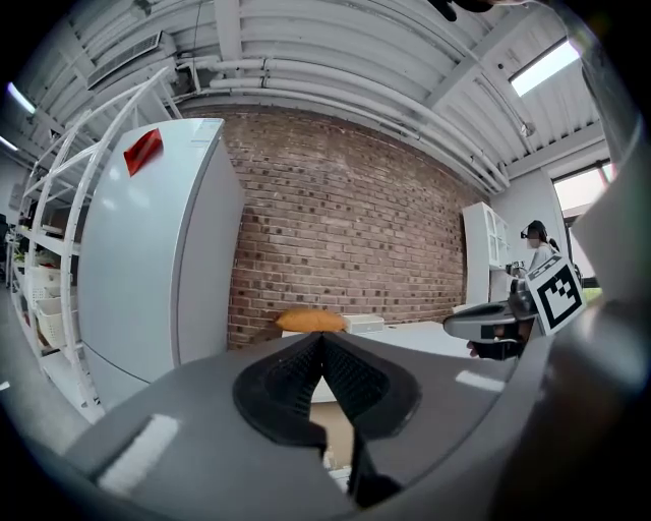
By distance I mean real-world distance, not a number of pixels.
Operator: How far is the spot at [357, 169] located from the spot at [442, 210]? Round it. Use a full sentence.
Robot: The spot at [357, 169] and the spot at [442, 210] are 3 feet apart.
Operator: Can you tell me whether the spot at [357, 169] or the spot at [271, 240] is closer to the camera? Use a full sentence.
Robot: In the depth comparison of the spot at [357, 169] and the spot at [271, 240], the closer one is the spot at [271, 240].
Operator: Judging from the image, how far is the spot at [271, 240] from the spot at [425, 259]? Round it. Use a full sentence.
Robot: Measured point to point, the spot at [271, 240] and the spot at [425, 259] are 4 feet apart.
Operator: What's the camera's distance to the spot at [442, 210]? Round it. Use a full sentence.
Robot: Along the camera's viewing axis, the spot at [442, 210] is 5 feet out.
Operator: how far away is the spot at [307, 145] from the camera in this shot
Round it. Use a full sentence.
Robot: In this image, the depth of the spot at [307, 145] is roughly 4 feet.
